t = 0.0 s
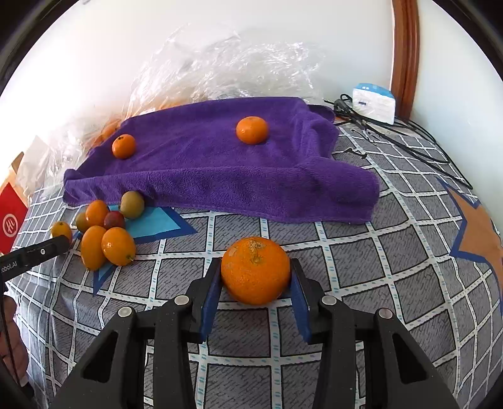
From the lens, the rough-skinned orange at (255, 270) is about 97 millimeters away.
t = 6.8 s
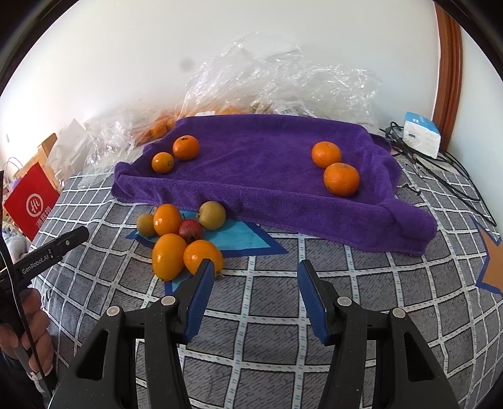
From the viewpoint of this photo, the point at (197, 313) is 76 millimeters away.
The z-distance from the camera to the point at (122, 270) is 153 millimeters.
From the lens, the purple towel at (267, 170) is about 241 millimeters away.
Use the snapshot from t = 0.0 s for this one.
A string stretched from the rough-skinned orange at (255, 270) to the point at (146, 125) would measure 348 millimeters.
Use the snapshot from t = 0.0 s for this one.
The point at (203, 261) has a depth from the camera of 135 millimeters.
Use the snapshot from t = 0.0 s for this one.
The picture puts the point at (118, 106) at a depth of 371 millimeters.
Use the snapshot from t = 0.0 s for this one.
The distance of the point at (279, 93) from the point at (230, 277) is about 369 millimeters.
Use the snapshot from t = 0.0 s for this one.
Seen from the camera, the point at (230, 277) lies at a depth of 99 millimeters.
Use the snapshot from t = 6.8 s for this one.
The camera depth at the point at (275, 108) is 321 millimeters.
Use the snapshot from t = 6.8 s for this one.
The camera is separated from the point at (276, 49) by 314 millimeters.
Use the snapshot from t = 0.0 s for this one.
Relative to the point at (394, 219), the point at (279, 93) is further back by 202 millimeters.
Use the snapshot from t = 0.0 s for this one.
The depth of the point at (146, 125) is 297 millimeters.
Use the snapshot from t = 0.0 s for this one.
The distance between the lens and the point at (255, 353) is 90 millimeters.
